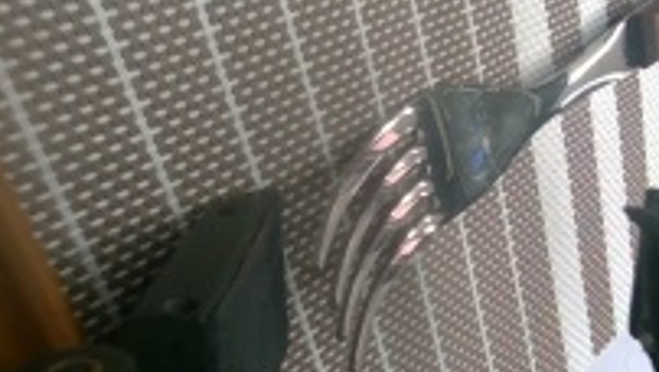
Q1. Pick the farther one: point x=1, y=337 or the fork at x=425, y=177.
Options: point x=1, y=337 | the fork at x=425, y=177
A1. the fork at x=425, y=177

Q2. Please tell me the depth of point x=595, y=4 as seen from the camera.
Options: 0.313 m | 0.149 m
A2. 0.149 m

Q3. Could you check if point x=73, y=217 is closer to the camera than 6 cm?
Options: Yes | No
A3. No

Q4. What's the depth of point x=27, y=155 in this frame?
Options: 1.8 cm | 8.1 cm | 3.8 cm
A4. 8.1 cm

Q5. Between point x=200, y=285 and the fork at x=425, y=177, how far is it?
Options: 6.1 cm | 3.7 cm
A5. 6.1 cm

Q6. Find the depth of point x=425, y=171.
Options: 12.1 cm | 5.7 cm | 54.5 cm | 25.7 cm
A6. 12.1 cm

